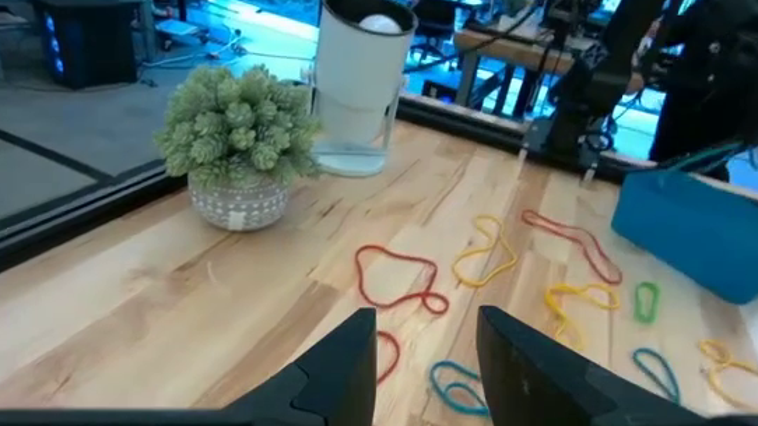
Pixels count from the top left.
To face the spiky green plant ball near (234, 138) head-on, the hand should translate 13.6 cm left and 1.5 cm up.
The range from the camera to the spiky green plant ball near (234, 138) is 36.1 cm.
